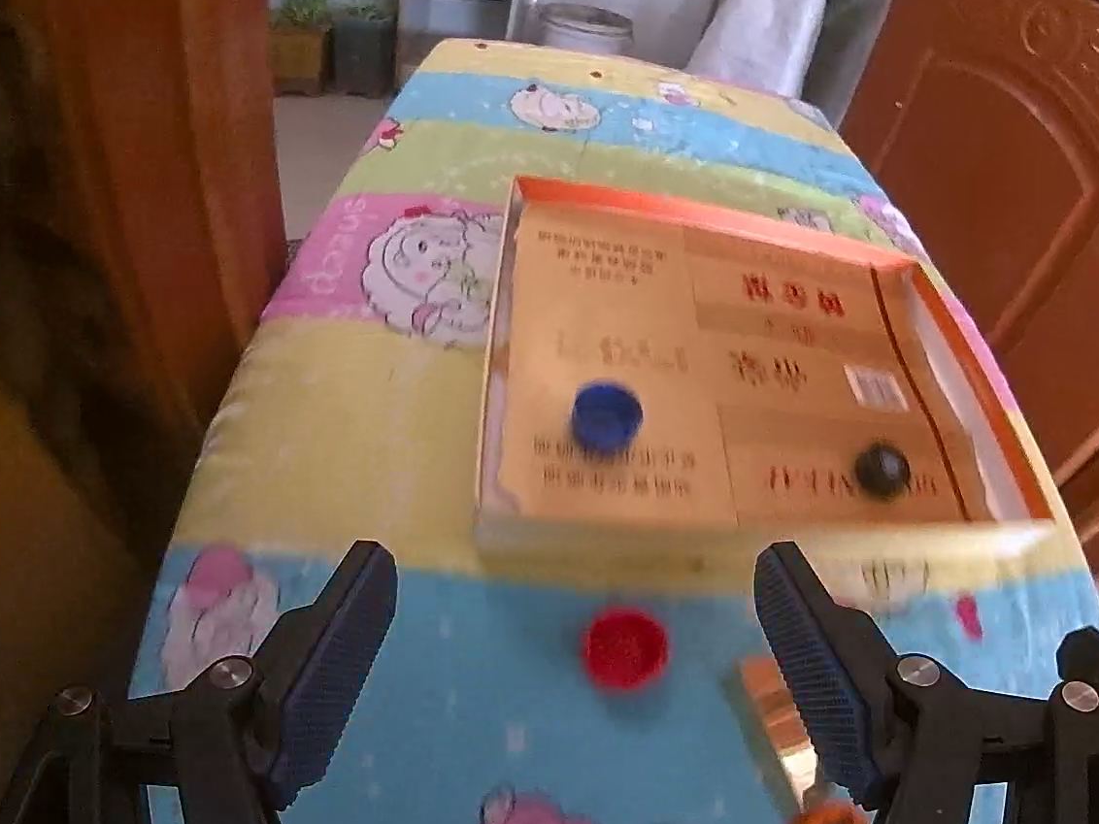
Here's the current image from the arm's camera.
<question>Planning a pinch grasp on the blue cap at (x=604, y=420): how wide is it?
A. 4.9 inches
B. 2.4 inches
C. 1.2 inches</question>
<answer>C</answer>
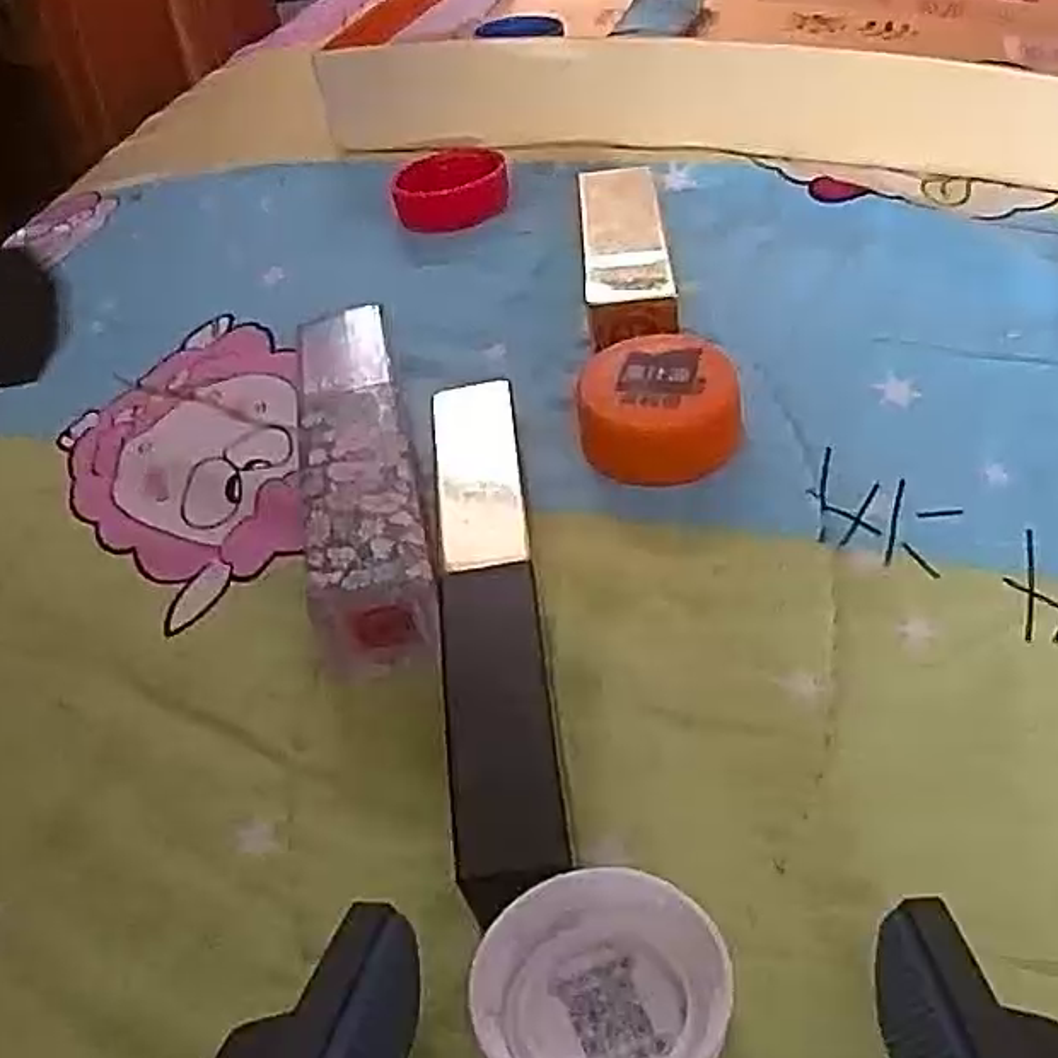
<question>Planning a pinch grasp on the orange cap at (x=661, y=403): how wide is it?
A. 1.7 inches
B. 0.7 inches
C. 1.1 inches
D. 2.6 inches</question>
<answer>C</answer>
